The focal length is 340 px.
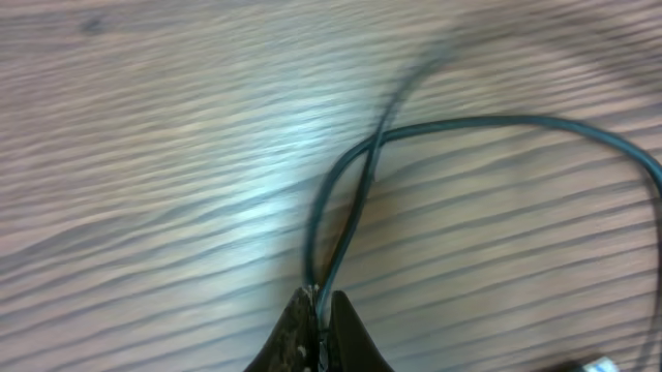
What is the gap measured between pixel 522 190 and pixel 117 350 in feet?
0.63

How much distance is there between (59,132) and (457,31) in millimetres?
181

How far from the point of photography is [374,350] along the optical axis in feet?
0.20

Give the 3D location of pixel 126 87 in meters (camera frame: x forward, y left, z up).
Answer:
(0.147, 0.089, 0.043)

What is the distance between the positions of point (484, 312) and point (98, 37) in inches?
8.23

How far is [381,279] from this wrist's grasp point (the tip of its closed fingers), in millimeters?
57

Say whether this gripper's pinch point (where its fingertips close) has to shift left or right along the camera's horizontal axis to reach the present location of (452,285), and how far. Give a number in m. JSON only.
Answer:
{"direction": "right", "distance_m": 0.054}

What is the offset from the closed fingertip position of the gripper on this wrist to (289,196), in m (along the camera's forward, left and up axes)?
(0.052, 0.017, 0.029)

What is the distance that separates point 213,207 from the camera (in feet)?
0.48

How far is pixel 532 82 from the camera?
14.5 centimetres

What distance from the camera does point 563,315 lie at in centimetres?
14.5

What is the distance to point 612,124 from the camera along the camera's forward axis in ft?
0.47

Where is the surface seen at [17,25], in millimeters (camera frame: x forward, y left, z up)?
(148, 138, 71)

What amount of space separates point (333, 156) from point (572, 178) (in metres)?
0.10

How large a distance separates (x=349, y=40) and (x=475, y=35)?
2.16 inches

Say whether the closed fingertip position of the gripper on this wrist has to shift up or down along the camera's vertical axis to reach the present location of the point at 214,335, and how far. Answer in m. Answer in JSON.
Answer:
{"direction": "down", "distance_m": 0.032}

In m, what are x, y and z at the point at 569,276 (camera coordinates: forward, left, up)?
(0.145, -0.105, -0.040)

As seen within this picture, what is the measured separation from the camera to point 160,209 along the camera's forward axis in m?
0.15

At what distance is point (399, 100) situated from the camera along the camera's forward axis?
14.6 centimetres

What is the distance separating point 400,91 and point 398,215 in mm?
54

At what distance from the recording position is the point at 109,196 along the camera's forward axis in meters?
0.15

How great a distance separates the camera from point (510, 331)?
0.477ft
